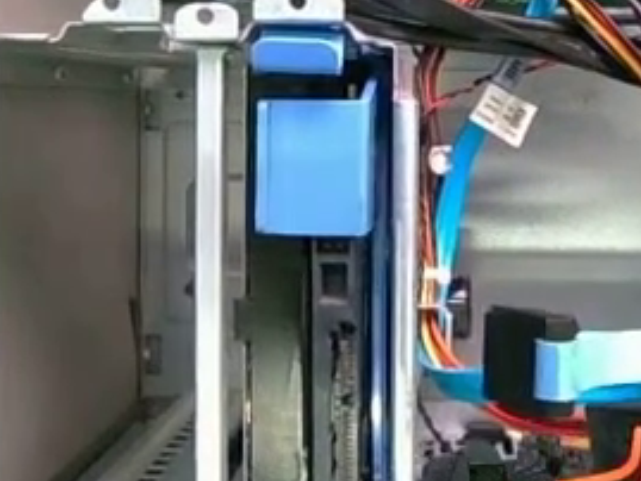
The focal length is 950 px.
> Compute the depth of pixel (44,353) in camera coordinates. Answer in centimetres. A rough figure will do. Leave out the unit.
26
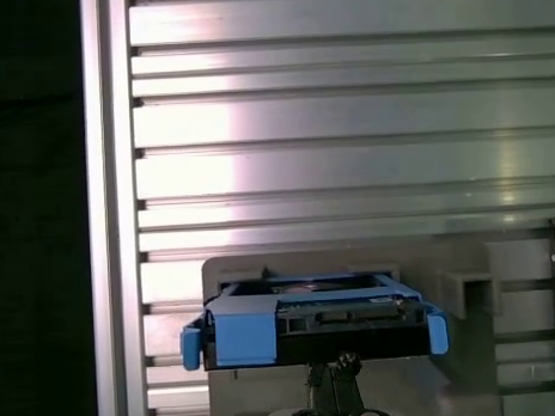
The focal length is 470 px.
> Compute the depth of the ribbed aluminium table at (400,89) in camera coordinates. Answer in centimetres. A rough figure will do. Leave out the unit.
36
